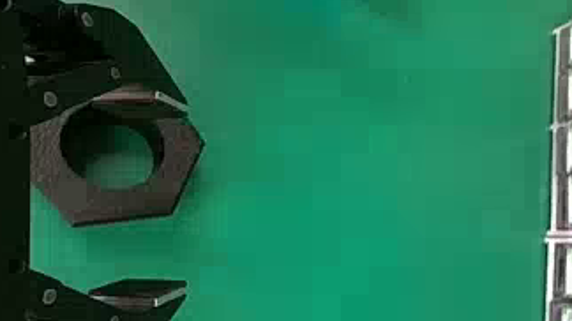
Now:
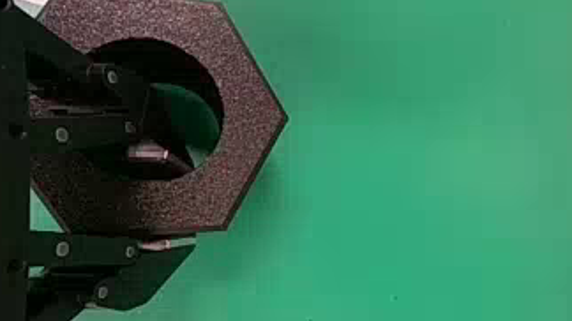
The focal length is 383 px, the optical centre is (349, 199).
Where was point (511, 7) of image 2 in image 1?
[409, 60]
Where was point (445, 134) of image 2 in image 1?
[343, 162]
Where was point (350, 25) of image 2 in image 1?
[269, 77]
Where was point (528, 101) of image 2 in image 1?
[418, 135]
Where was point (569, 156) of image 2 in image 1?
[451, 179]
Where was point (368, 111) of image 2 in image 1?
[279, 144]
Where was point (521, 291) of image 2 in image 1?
[400, 284]
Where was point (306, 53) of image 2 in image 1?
[231, 99]
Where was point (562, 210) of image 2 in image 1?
[441, 222]
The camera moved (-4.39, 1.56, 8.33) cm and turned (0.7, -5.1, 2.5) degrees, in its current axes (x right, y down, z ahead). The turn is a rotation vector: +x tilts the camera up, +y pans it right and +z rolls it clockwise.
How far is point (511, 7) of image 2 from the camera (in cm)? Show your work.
Same point in image 1: (409, 60)
Lens distortion: small
With the camera's turn undone = (409, 60) rotated by (-0.7, 5.1, -2.5) degrees = (438, 60)
Parallax in x = 438 - 511 = -73 px
Pixels from centre = 438 - 349 = 89 px
Depth = (focal length * move right - pixels from centre * move ahead) / parallax = (383 * (-4.39) - 89 * 8.33) / (-73) = (-1681.37 - 741.37) / (-73) = -2422.74 / (-73) = 33.2 cm
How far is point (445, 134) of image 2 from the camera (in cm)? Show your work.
Same point in image 1: (343, 162)
Lens distortion: small
With the camera's turn undone = (343, 162) rotated by (-0.7, 5.1, -2.5) degrees = (376, 166)
Parallax in x = 376 - 445 = -69 px
Pixels from centre = 376 - 349 = 27 px
Depth = (focal length * move right - pixels from centre * move ahead) / parallax = (383 * (-4.39) - 27 * 8.33) / (-69) = (-1681.37 - 224.91) / (-69) = -1906.28 / (-69) = 27.6 cm
